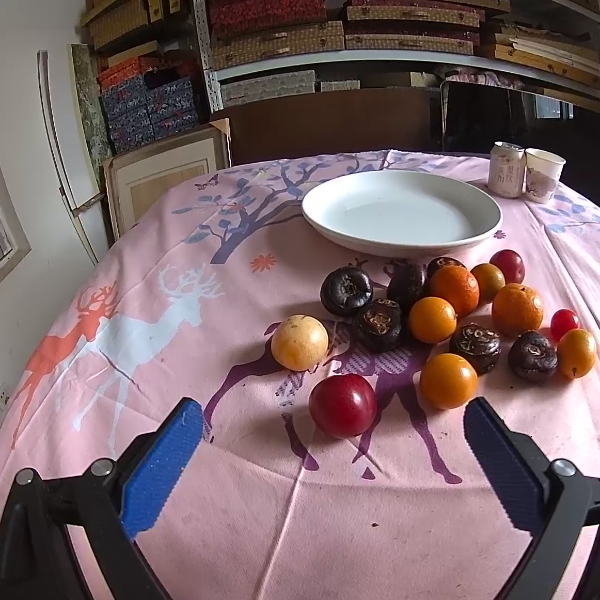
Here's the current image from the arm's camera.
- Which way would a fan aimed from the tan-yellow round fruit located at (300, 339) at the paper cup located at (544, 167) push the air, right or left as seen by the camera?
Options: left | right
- right
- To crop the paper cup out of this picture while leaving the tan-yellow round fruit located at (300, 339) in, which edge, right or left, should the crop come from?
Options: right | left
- right
